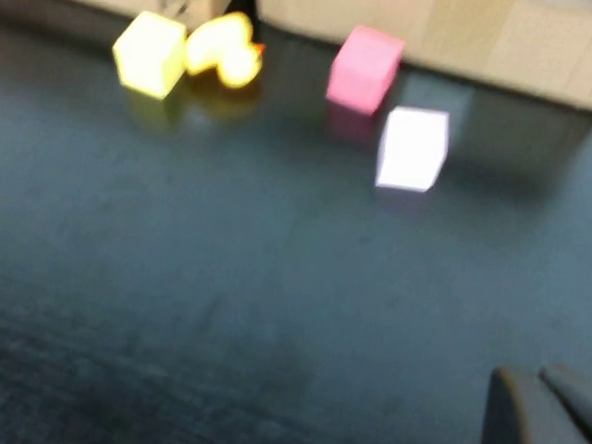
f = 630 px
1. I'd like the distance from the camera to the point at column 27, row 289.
0.381 meters
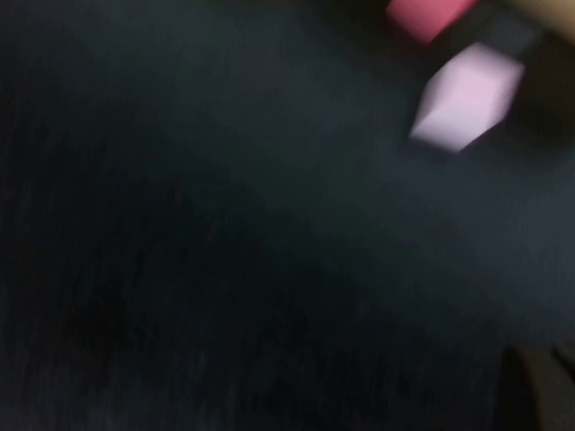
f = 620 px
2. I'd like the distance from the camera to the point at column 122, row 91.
0.378 meters
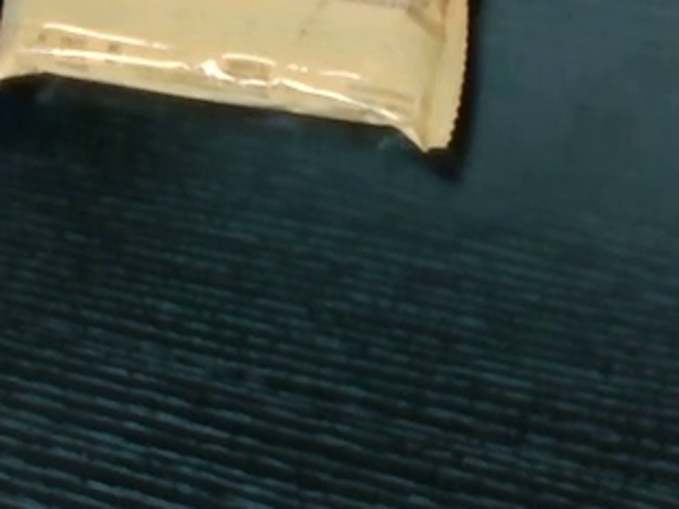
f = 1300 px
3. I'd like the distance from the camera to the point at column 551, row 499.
0.313 meters
